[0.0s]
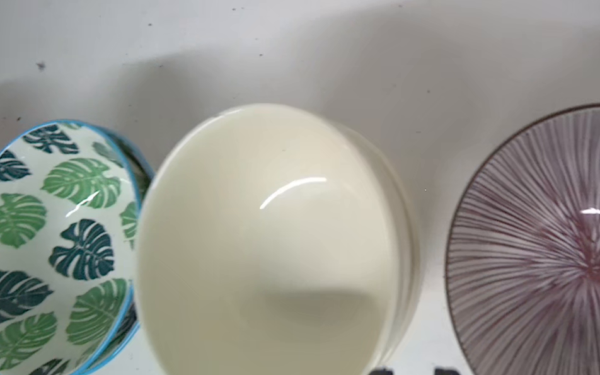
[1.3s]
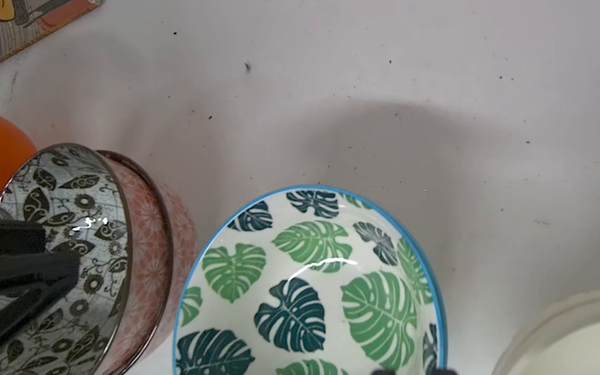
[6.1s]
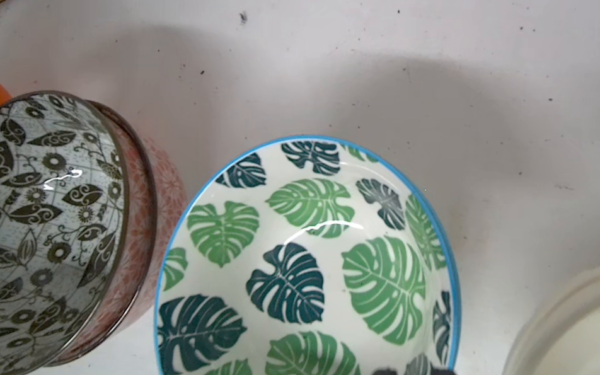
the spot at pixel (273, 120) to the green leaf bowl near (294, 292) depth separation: 4.1 cm
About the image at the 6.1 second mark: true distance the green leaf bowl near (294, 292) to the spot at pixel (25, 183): 15.9 cm
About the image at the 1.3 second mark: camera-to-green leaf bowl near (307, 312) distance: 23.5 cm
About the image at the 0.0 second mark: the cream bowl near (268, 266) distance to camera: 22.1 cm
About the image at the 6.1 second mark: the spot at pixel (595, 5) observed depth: 17.8 cm
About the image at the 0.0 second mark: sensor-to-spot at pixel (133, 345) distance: 31.2 cm
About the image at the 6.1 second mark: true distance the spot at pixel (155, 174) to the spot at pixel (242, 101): 7.2 cm
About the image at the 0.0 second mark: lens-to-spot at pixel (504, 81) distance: 20.8 cm
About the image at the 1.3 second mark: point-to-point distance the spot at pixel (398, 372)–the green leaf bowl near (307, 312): 5.6 cm
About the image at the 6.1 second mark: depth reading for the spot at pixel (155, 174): 21.9 cm
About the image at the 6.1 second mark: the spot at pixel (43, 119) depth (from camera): 24.7 cm
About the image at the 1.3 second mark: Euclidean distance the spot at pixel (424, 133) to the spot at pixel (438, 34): 5.8 cm
